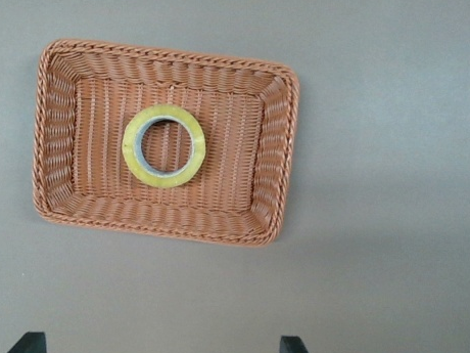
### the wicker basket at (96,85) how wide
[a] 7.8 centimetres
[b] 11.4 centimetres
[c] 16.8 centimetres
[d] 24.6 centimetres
d

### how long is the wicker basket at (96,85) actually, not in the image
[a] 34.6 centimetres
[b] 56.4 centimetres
a

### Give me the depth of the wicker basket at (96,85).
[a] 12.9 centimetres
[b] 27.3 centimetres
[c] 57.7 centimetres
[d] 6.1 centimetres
c

